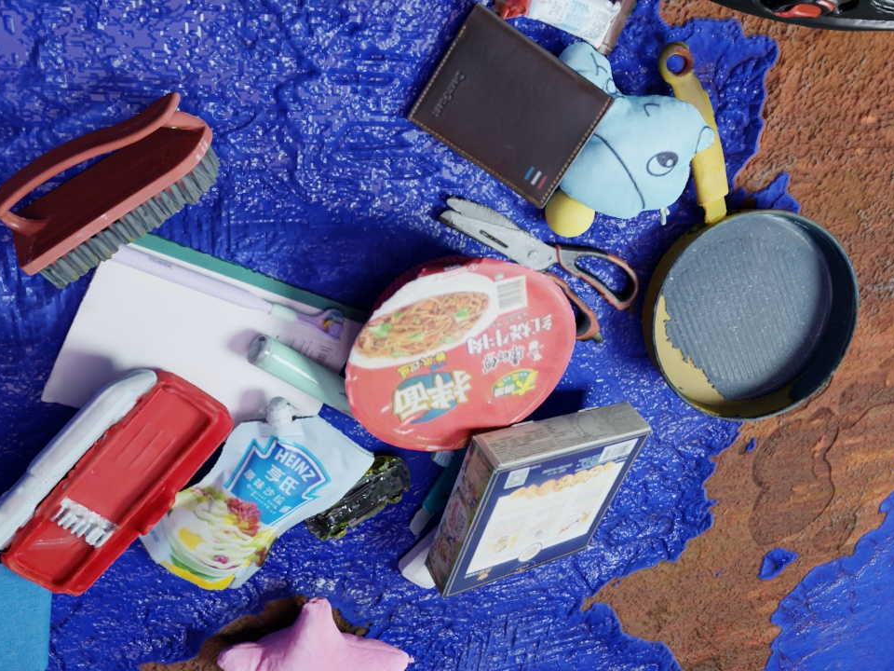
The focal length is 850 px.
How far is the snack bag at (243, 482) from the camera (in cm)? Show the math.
Edges: (327, 422), (176, 574)
Actual size ~ 18.0 cm
Apparent size = sqrt((327 - 176)**2 + (574 - 422)**2) = 214 px
Depth = focal length * actual size / apparent size = 850 * 18.0 / 214 = 71.5 cm
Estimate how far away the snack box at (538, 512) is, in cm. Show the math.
Edges: (441, 593), (648, 424)
Actual size ~ 25.0 cm
Apparent size = sqrt((648 - 441)**2 + (593 - 424)**2) = 267 px
Depth = focal length * actual size / apparent size = 850 * 25.0 / 267 = 79.6 cm
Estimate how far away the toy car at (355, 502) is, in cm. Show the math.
Edges: (319, 540), (405, 462)
Actual size ~ 10.4 cm
Apparent size = sqrt((405 - 319)**2 + (540 - 462)**2) = 116 px
Depth = focal length * actual size / apparent size = 850 * 10.4 / 116 = 76.2 cm
